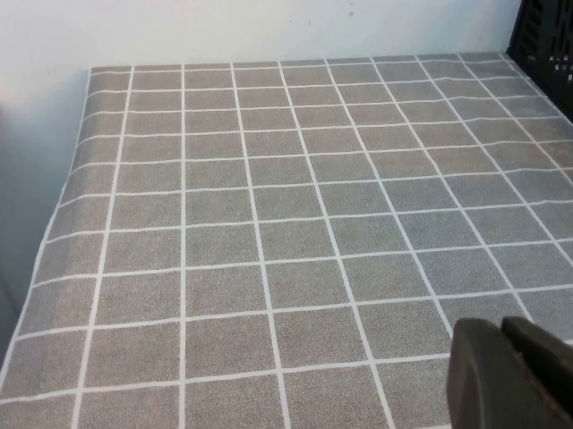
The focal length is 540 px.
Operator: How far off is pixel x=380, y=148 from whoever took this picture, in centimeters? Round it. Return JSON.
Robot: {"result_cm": 47}
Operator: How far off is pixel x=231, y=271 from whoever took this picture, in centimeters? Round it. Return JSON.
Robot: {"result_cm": 35}
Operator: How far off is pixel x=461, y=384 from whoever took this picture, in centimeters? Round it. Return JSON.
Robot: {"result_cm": 10}
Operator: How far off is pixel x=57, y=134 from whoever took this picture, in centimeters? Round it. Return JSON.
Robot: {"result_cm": 64}
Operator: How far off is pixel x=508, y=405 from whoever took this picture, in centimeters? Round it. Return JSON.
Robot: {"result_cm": 8}
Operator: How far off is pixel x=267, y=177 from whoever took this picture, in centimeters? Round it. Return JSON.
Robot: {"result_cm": 44}
